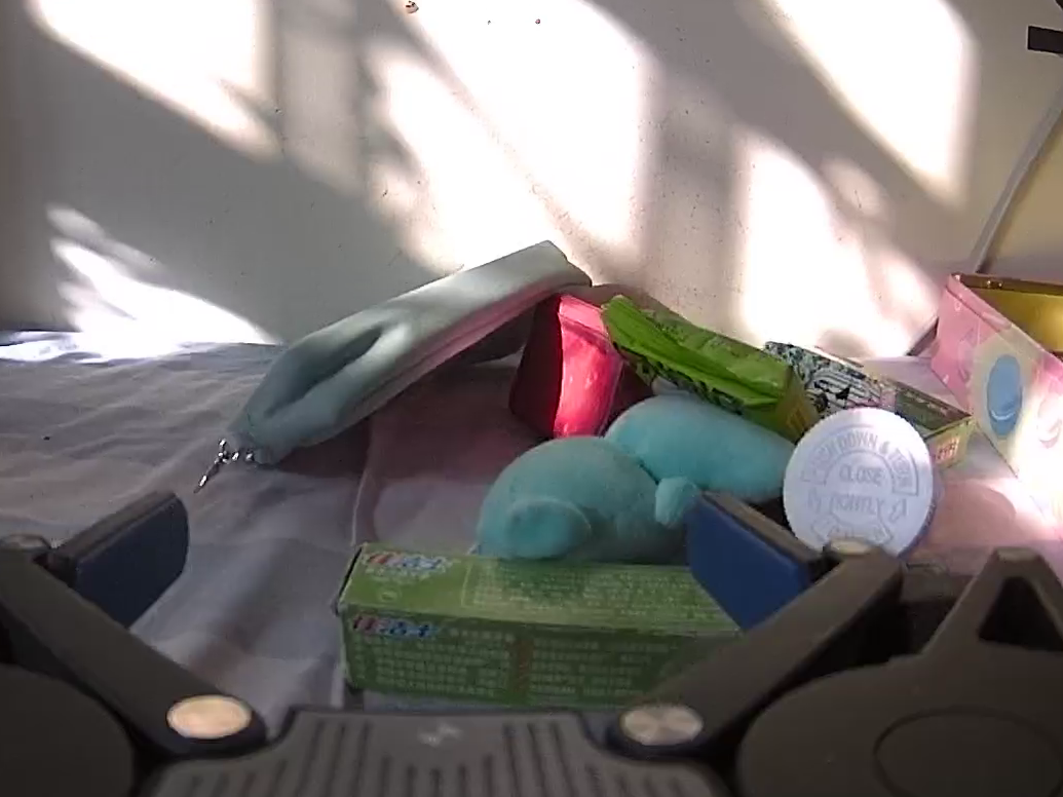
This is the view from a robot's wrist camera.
**Question:** Point to a teal plush toy, then give the depth in cm. Not visible? Then just say "N/A".
**Answer:** 598,502, 23.6 centimeters

**Question:** Find the red packet and give the pixel. Not visible? Then just say "N/A".
**Answer:** 572,379

**Question:** What's the depth to the white cap? Measure in cm. Not visible? Then just say "N/A".
**Answer:** 20.7 centimeters

**Question:** Locate a long green carton and estimate the distance from the camera (cm). Not visible? Then just say "N/A".
**Answer:** 526,625, 20.5 centimeters

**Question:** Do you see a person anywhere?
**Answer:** no

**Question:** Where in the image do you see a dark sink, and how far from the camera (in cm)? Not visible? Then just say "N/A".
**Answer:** N/A

